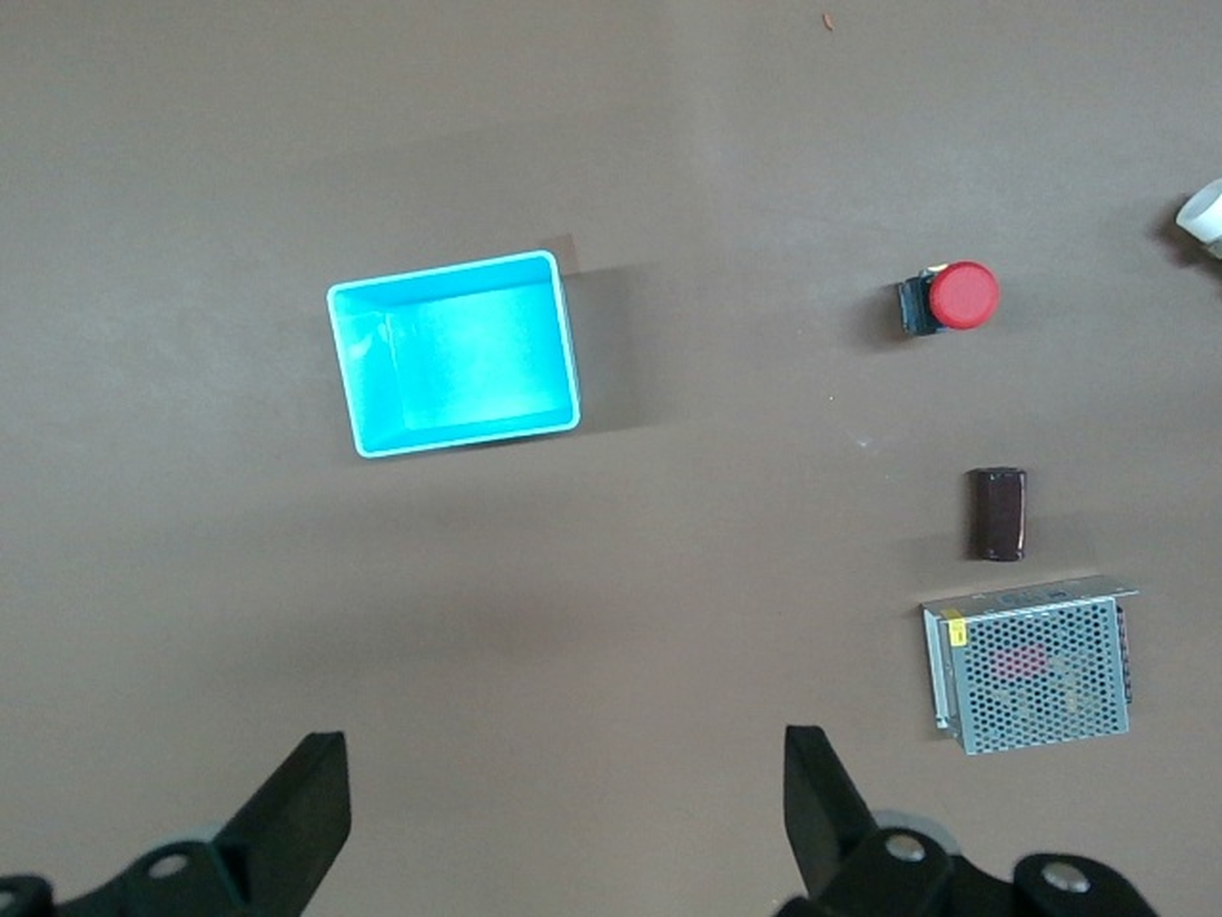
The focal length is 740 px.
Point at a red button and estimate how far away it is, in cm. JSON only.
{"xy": [965, 291], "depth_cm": 42.5}
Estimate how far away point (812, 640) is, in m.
0.537
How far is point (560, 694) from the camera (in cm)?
55.6
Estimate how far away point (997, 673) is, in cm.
49.5
